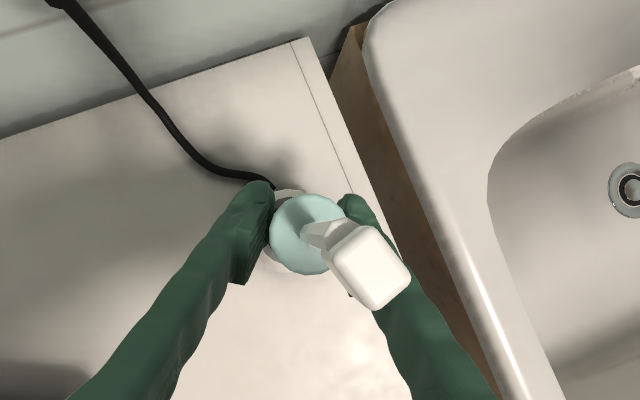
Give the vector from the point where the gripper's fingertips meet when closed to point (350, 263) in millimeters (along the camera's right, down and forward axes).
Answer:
(14, 2, -114)

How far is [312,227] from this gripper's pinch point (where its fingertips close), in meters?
0.082

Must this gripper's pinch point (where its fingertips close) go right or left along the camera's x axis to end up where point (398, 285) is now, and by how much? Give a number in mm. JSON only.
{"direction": "right", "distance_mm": 22}

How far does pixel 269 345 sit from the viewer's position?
25.6 centimetres

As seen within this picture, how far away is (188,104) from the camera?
262 millimetres

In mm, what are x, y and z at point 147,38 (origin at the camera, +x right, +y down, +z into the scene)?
(-102, -96, 218)

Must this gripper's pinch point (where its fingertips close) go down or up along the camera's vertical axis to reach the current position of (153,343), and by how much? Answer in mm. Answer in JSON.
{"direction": "down", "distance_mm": 24}

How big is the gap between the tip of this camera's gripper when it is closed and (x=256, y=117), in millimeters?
121

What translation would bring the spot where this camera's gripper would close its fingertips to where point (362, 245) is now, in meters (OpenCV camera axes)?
(0.016, -0.001, -0.114)

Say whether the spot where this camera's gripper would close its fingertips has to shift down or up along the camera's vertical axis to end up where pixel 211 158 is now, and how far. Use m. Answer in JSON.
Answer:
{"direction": "up", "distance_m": 0.039}

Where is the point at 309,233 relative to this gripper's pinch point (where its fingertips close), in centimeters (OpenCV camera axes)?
(0.6, -0.1, -8.3)

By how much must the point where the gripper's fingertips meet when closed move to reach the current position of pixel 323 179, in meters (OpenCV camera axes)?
(0.011, -0.024, 0.094)

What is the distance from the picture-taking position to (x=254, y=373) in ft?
0.831

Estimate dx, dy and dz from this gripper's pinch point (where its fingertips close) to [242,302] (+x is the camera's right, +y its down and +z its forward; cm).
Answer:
(-4.5, 6.2, 8.0)

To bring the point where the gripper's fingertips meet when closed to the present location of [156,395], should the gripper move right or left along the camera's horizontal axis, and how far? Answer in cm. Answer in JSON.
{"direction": "left", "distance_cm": 2.8}

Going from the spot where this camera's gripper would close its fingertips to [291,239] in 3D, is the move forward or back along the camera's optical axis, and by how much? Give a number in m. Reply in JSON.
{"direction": "back", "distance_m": 0.049}

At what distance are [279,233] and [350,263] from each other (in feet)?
0.220

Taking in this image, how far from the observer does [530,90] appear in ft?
0.907
